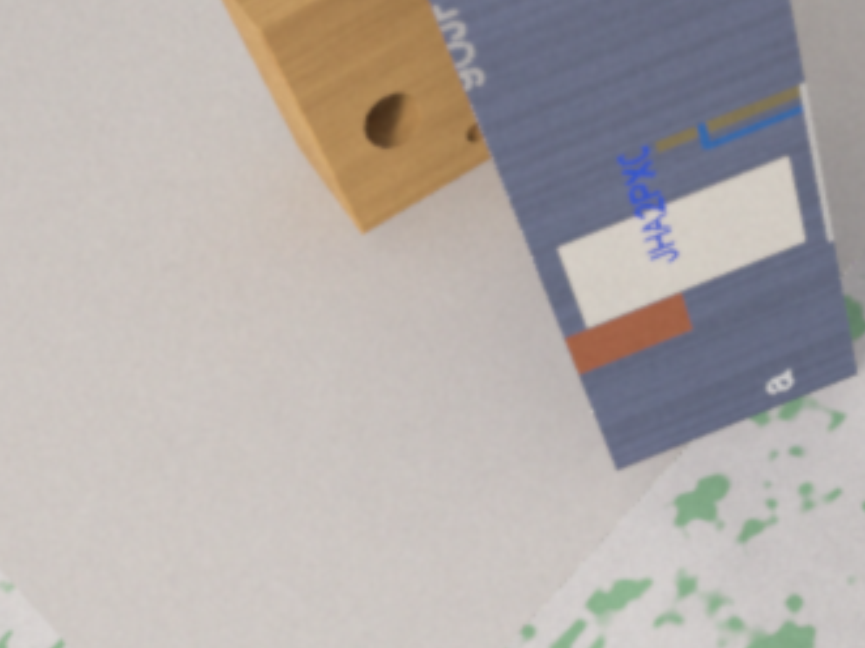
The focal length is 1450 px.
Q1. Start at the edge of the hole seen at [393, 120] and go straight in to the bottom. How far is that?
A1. Roughly 15 millimetres.

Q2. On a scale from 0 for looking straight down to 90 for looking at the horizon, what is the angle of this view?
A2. Roughly 44 degrees.

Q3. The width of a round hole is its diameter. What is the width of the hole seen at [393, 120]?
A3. Roughly 14 millimetres.

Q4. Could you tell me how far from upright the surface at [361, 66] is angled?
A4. Roughly 0 degrees.

